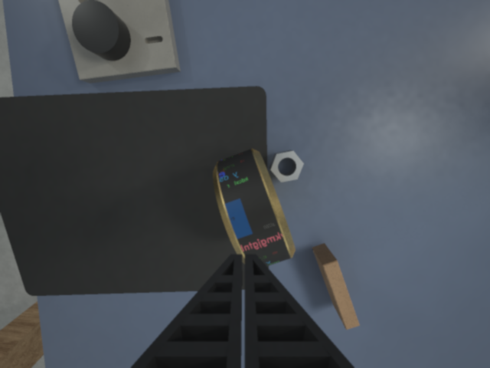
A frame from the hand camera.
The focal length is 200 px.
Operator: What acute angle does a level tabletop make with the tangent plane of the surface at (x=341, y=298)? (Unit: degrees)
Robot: 0
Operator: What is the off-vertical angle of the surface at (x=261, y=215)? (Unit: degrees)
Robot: 77
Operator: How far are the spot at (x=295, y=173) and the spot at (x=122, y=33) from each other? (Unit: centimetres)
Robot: 17.2
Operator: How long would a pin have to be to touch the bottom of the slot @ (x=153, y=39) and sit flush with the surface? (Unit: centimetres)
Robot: 0.6
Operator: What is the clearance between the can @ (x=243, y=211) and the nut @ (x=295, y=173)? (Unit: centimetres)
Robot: 0.5
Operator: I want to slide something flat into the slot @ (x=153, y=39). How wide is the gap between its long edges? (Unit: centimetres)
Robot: 0.4
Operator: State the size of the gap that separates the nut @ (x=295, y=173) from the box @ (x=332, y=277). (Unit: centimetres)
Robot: 7.7
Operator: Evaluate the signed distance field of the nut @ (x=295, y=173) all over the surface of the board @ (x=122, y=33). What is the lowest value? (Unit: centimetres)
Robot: 10.8
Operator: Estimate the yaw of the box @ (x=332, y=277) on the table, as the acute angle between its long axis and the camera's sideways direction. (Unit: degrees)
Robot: 68
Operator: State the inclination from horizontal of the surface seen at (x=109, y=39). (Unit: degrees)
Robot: 0
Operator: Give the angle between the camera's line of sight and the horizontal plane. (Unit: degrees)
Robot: 77
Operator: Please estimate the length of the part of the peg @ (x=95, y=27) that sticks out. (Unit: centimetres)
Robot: 1.6
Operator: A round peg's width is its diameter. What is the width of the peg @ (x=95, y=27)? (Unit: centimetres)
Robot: 3.3
